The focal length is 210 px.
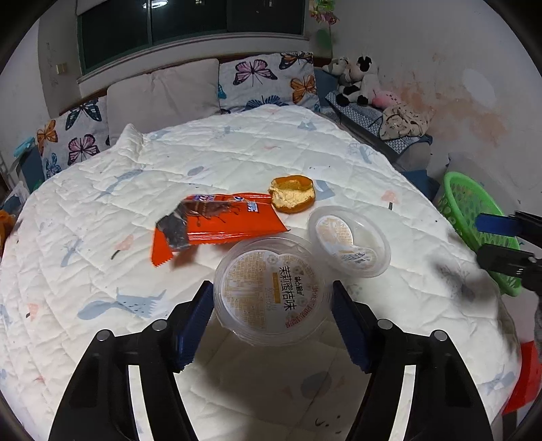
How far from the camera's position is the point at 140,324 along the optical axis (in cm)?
12.7

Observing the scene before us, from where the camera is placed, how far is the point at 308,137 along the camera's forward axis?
32.3cm

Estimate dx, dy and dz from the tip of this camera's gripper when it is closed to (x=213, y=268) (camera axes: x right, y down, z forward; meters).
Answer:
(-0.046, -0.004, 0.033)

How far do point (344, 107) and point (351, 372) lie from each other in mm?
1295

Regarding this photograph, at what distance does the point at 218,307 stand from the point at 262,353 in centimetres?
4.8

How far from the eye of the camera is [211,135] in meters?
0.325

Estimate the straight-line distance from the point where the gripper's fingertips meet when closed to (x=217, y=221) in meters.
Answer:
0.053

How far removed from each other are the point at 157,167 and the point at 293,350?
287mm

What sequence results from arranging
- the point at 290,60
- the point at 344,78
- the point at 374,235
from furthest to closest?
the point at 344,78, the point at 290,60, the point at 374,235

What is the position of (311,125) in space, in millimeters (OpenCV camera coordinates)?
(78, -204, 361)

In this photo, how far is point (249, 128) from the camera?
0.344 m

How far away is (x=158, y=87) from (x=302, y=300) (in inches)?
41.48

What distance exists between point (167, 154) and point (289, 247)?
0.269 metres

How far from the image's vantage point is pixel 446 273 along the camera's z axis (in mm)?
156

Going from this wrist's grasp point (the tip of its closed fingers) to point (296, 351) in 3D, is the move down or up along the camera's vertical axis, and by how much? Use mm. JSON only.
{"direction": "down", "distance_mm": 46}

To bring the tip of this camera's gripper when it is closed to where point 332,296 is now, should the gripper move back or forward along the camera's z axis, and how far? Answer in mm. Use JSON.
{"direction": "back", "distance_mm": 19}

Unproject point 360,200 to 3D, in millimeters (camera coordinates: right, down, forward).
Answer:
(103, -34, 221)

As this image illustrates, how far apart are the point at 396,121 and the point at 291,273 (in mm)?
1020

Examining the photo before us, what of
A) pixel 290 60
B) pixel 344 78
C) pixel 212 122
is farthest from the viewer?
pixel 344 78

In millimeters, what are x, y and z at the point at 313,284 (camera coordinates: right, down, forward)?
(25, 31, 116)

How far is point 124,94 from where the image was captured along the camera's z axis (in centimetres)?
64.6

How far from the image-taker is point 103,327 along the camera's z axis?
12.0 centimetres

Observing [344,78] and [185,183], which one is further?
[344,78]

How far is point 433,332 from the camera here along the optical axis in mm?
60

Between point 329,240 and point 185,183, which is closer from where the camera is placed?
point 329,240

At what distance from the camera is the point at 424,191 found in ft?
2.406

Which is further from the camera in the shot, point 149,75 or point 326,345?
point 149,75
